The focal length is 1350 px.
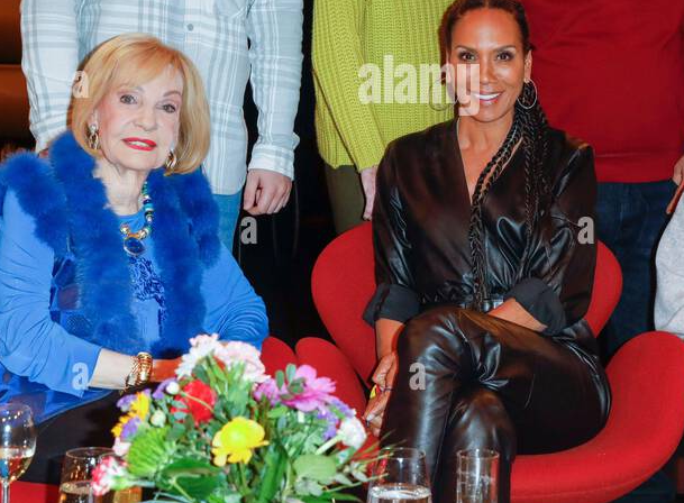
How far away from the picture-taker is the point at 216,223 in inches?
107

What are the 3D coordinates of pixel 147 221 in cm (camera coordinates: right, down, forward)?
(-38, -6, 268)

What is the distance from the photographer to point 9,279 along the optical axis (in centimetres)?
251

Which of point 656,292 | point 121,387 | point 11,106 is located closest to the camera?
point 121,387

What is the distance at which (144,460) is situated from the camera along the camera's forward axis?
5.34ft

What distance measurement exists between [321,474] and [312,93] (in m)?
8.64

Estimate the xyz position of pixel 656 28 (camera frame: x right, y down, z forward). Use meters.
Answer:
(0.76, -0.53, 3.19)

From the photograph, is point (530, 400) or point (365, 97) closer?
point (530, 400)

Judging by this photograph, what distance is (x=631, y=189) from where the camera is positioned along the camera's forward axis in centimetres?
324

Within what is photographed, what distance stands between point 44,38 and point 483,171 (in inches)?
38.8

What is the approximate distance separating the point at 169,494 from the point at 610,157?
1.87m

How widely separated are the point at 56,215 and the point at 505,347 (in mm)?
897

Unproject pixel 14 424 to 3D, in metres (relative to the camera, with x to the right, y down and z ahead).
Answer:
(-0.45, 0.23, 1.90)

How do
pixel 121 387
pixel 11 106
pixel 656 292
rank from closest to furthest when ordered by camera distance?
pixel 121 387 < pixel 656 292 < pixel 11 106

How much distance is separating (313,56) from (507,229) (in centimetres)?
73

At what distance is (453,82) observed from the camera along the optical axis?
9.64 ft

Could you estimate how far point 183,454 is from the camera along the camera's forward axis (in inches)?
63.9

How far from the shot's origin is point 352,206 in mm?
3340

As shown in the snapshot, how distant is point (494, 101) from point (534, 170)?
172 millimetres

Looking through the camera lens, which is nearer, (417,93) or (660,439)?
(660,439)

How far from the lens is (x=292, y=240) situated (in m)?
9.35

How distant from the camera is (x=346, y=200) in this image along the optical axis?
132 inches

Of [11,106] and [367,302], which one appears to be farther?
[11,106]
